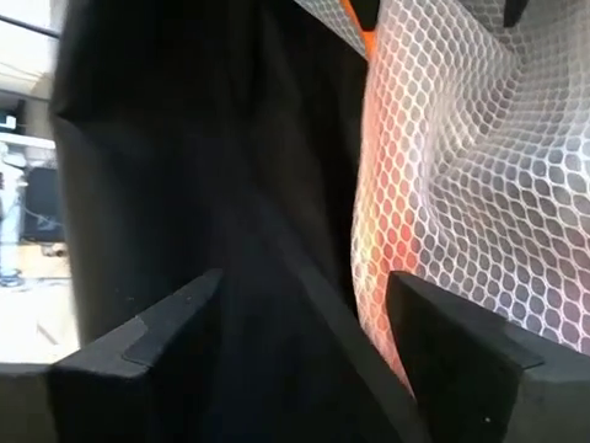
Prompt: Find the real distance, not the image one, between pixel (12, 101) and pixel (12, 135).
Response: 0.47 m

Prompt: Find the real distance, not the image one, between pixel (205, 286) and pixel (5, 52).
Response: 3.35 m

Prompt: Find the real distance, not the image one, between pixel (7, 252) and pixel (23, 275).
Response: 0.19 m

Prompt: I'd like the distance from the camera to pixel (23, 275).
Response: 2.45 m

Prompt: Find which of pixel (205, 286) and pixel (12, 101) lies farther from the camera.
Response: Pixel (12, 101)

Prompt: Quick one: pixel (127, 346) nearer the lens than pixel (7, 252)?
Response: Yes

